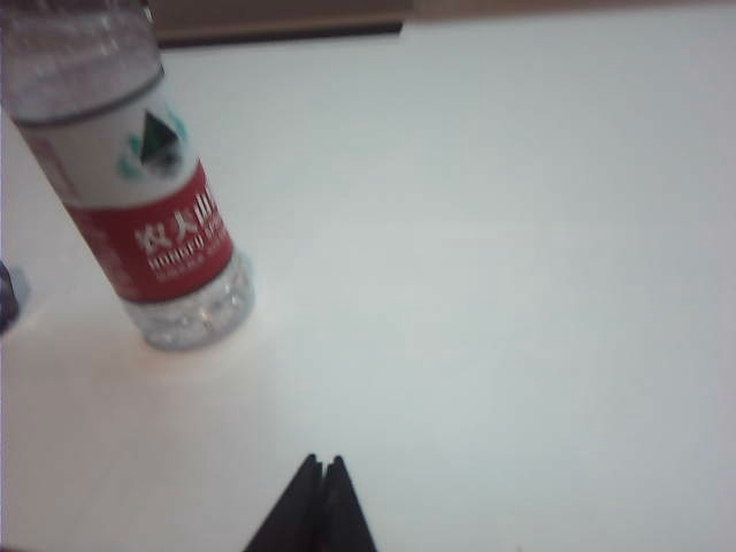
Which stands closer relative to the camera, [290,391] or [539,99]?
[290,391]

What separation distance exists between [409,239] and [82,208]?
0.559 ft

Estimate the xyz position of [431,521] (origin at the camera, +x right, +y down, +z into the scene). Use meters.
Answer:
(0.021, 0.089, 0.189)

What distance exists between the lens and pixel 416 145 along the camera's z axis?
381 millimetres

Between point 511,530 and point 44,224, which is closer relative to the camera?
point 511,530

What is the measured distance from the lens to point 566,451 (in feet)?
0.655

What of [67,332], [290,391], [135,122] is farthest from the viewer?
[67,332]

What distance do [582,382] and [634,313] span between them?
48 millimetres

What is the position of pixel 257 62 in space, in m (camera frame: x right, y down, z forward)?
(-0.125, -0.226, 0.560)

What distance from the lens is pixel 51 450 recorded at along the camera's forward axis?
0.236 meters

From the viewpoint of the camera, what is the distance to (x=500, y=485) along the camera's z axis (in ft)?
0.636

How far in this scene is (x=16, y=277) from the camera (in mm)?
337

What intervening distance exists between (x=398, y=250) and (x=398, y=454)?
0.125 meters

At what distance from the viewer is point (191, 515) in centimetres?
20.4

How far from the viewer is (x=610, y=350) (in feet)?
0.753

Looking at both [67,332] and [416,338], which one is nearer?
[416,338]

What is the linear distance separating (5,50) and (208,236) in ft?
0.289

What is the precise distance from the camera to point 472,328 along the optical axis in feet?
0.820

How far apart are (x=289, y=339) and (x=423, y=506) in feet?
0.348

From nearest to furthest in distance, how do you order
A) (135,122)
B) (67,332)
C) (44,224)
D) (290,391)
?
(135,122)
(290,391)
(67,332)
(44,224)

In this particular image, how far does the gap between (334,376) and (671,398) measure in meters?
0.140

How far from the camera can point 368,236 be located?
0.313 m

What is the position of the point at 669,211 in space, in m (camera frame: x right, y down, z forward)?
(0.162, -0.035, 0.288)
